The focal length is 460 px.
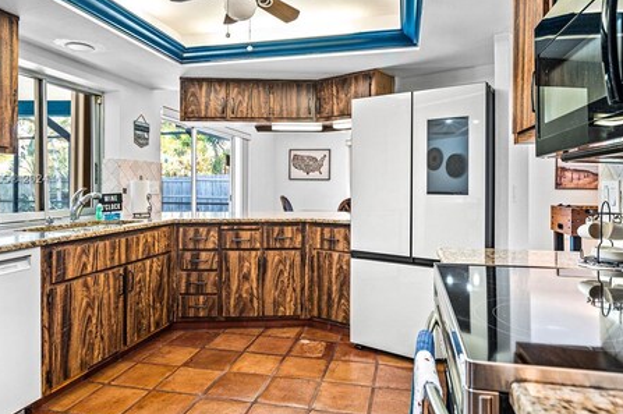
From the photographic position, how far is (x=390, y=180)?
320 cm

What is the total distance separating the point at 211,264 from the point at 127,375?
1.12 metres

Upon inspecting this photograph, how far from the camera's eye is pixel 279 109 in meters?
4.18

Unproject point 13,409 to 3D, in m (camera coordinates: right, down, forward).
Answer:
(-1.42, 0.96, 2.26)

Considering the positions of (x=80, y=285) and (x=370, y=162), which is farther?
(x=370, y=162)

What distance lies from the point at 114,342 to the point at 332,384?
1.42m

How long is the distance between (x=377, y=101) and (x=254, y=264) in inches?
65.2

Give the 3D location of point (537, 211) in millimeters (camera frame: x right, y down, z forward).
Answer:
(1483, 24, 2993)

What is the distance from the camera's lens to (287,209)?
7419mm

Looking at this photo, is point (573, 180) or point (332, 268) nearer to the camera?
point (573, 180)

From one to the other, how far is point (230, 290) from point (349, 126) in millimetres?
1795

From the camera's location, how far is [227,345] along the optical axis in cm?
344

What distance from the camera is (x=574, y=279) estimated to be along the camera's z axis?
1.35 m

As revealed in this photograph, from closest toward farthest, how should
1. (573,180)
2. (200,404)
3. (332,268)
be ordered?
(200,404) → (573,180) → (332,268)

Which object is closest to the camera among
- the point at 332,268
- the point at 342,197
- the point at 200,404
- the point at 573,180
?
the point at 200,404

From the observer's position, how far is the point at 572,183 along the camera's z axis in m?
3.01

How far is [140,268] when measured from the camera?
3300 millimetres

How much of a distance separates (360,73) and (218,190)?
11.7 ft

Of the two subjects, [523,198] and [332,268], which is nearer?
[523,198]

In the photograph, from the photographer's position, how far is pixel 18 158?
3.28 m

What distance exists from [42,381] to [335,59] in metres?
2.75

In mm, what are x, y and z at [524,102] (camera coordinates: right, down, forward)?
(865, -425, 1824)

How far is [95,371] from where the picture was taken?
290 cm
